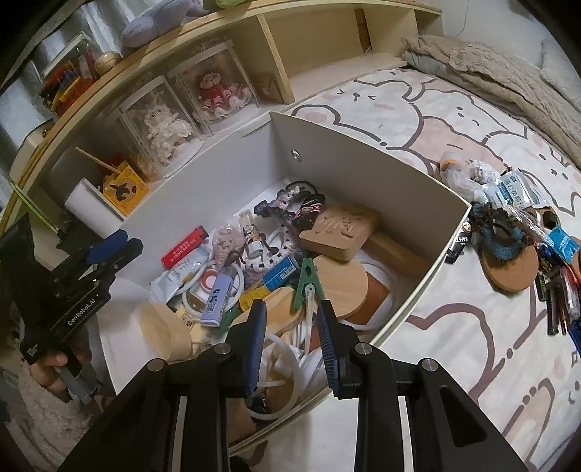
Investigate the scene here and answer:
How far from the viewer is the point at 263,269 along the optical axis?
0.244 metres

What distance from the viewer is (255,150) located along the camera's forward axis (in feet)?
0.925

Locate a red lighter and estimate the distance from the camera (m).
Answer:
(183, 246), 0.287 m

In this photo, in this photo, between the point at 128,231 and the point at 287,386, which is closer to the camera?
the point at 287,386

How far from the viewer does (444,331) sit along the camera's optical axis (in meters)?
0.189

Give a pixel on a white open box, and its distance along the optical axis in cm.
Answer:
(363, 170), 20.6 cm

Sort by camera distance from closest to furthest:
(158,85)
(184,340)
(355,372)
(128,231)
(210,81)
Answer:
(355,372)
(184,340)
(128,231)
(158,85)
(210,81)

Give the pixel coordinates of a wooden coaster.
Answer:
[512,268]

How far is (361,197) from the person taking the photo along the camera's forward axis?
0.239m

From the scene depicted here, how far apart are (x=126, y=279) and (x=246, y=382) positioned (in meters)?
0.292

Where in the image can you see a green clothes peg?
[307,280]

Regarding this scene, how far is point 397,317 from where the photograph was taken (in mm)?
106

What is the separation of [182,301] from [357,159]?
0.252 meters

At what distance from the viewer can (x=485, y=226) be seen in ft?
0.661

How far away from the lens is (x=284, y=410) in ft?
0.477

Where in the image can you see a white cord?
(308, 309)

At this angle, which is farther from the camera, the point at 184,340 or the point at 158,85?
the point at 158,85

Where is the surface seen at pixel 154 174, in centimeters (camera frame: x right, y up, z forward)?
(-32.3, 17.7, 43.3)

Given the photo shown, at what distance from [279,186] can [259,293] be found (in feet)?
0.595

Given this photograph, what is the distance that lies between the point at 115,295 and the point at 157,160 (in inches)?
12.85

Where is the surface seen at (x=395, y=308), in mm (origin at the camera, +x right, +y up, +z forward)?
(104, -59, 205)

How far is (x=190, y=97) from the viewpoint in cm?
38.7
